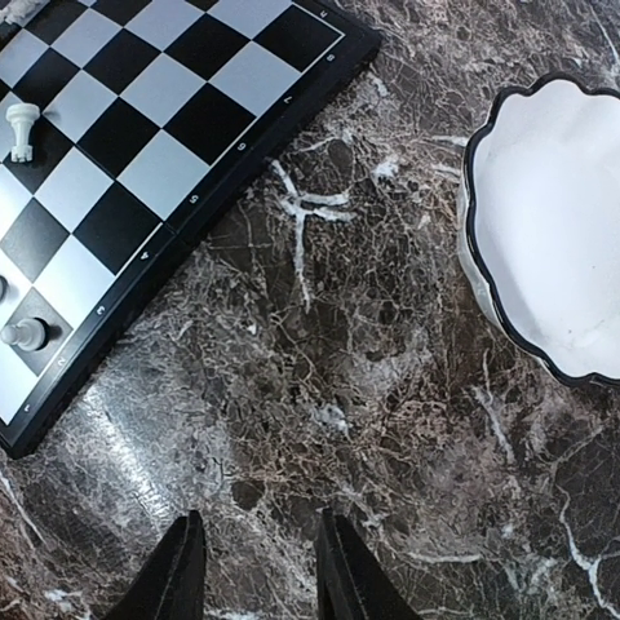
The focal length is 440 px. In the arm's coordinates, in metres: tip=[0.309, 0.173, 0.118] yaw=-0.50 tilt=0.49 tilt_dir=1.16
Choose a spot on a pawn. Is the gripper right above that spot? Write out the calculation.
Pawn: pixel (29, 335)
Spot straight below the gripper: (273, 433)
Gap right in the image ~ -0.113 m
Gap up in the image ~ 0.046 m
Image right, in the arm's axes = (cos(yaw), sin(yaw)) = (cos(-0.50), sin(-0.50)) = (0.878, -0.479)
Image up, in the arm's axes = (-sin(yaw), cos(yaw)) = (0.479, 0.878)
Move = gap right * image right + gap up * image up = -0.113 * (0.878, -0.479) + 0.046 * (0.479, 0.878) = (-0.077, 0.095) m
New position = tip + move = (0.309, 0.173) + (-0.077, 0.095) = (0.232, 0.268) m
Length of the move = sqrt((-0.077)**2 + 0.095**2) = 0.122 m
Lined up (within 0.02 m)? 0.122 >= 0.02, so no
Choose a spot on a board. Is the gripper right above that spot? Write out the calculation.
Board: pixel (165, 97)
Spot straight below the gripper: (273, 433)
Gap right in the image ~ -0.049 m
Gap up in the image ~ 0.158 m
Image right, in the arm's axes = (cos(yaw), sin(yaw)) = (cos(-0.50), sin(-0.50)) = (0.878, -0.479)
Image up, in the arm's axes = (-sin(yaw), cos(yaw)) = (0.479, 0.878)
Move = gap right * image right + gap up * image up = -0.049 * (0.878, -0.479) + 0.158 * (0.479, 0.878) = (0.033, 0.162) m
New position = tip + move = (0.309, 0.173) + (0.033, 0.162) = (0.342, 0.335) m
Length of the move = sqrt(0.033**2 + 0.162**2) = 0.165 m
Lined up (within 0.02 m)? 0.165 >= 0.02, so no
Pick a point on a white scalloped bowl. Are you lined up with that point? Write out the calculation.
White scalloped bowl: pixel (571, 248)
Spot straight below the gripper: (273, 433)
Gap right in the image ~ 0.151 m
Gap up in the image ~ 0.086 m
Image right, in the arm's axes = (cos(yaw), sin(yaw)) = (cos(-0.50), sin(-0.50)) = (0.878, -0.479)
Image up, in the arm's axes = (-sin(yaw), cos(yaw)) = (0.479, 0.878)
Move = gap right * image right + gap up * image up = 0.151 * (0.878, -0.479) + 0.086 * (0.479, 0.878) = (0.174, 0.003) m
New position = tip + move = (0.309, 0.173) + (0.174, 0.003) = (0.483, 0.176) m
Length of the move = sqrt(0.174**2 + 0.003**2) = 0.174 m
Lined up (within 0.02 m)? 0.174 >= 0.02, so no
